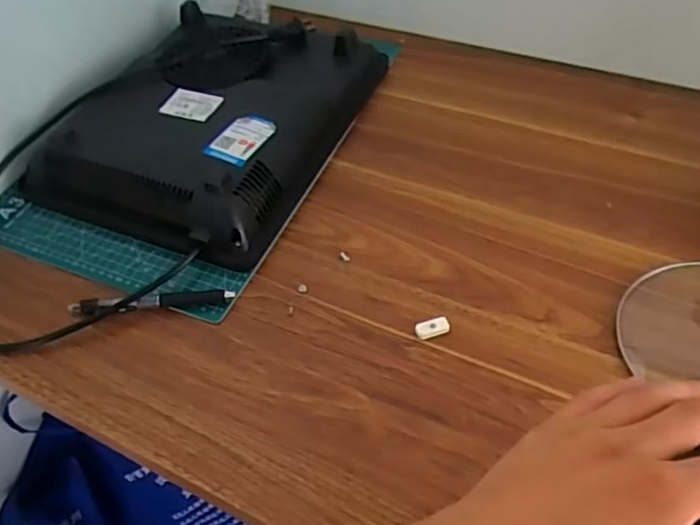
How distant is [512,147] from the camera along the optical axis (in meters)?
0.62

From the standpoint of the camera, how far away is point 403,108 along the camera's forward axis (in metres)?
0.68

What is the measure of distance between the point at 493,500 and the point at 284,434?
8.36 inches

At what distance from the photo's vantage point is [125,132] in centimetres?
58.7

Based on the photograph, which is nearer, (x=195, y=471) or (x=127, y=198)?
(x=195, y=471)

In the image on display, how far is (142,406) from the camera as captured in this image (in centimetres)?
44.7

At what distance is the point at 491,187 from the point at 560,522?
0.40 metres

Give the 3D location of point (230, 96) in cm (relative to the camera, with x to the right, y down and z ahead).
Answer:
(-12.3, -17.1, 61.9)

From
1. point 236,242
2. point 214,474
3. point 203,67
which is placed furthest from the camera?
point 203,67

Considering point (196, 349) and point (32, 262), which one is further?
point (32, 262)

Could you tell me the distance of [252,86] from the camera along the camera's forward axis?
64.0cm

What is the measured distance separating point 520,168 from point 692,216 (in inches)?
6.09

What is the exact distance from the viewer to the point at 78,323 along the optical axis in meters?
0.49

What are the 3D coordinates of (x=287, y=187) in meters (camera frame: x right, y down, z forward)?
(-0.062, -0.074, 0.595)

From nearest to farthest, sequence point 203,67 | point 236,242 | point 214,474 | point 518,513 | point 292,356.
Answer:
point 518,513, point 214,474, point 292,356, point 236,242, point 203,67

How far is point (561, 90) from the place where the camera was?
0.70 metres

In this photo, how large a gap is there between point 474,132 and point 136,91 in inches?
14.03

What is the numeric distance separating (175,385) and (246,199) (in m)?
0.17

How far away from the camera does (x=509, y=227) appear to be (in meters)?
0.55

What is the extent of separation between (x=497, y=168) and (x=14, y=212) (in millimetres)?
487

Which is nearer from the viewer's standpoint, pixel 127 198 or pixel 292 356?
pixel 292 356

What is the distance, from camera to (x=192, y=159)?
547mm

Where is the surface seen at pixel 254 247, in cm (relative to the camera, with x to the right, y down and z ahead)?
(-8.5, -1.3, 53.5)
